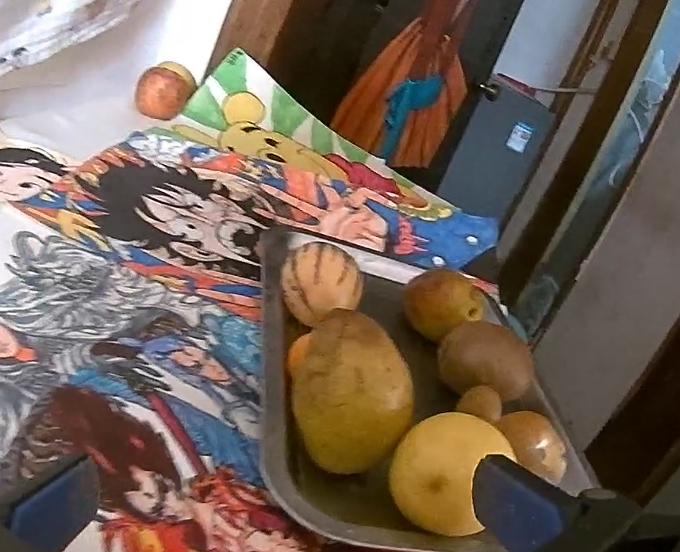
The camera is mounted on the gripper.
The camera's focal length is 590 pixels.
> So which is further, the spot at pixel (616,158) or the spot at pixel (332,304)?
spot at pixel (616,158)
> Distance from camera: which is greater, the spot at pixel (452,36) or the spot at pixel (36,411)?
spot at pixel (452,36)
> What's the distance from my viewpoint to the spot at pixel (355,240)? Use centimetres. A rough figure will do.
52
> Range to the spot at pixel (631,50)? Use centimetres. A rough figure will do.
219
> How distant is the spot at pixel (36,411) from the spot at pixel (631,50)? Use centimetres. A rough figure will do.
264
